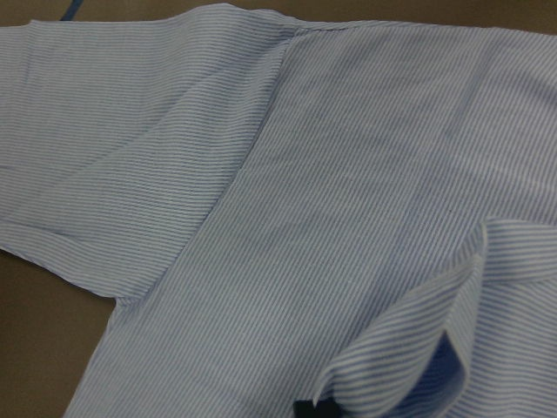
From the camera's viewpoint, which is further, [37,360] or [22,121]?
[22,121]

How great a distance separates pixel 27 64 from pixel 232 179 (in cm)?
20.9

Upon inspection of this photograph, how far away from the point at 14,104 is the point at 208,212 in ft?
0.634

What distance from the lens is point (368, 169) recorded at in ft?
0.820

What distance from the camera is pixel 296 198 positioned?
0.253 meters

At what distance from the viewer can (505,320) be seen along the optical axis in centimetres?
20.8

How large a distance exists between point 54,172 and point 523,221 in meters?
0.305

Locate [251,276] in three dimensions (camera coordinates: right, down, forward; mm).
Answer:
(-17, 42, 245)

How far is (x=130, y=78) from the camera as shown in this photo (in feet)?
0.992

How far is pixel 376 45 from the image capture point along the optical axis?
0.271 meters

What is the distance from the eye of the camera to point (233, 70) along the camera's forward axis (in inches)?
11.27

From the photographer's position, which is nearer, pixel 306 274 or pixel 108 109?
pixel 306 274

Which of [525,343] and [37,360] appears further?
[37,360]

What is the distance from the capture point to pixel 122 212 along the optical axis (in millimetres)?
273

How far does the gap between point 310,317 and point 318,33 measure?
7.57 inches

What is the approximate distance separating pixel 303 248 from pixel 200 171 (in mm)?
88

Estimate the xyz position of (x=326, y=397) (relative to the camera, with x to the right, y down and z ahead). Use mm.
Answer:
(18, 74, 156)

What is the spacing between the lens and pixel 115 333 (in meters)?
0.252

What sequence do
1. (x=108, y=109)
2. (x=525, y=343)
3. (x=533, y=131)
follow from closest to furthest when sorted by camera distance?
(x=525, y=343) → (x=533, y=131) → (x=108, y=109)

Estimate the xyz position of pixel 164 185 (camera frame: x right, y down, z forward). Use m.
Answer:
(-0.078, -0.015, 0.273)

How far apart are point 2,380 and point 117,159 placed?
0.162 m

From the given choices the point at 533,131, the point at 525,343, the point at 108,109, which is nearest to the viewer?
the point at 525,343

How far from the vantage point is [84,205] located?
0.281 metres
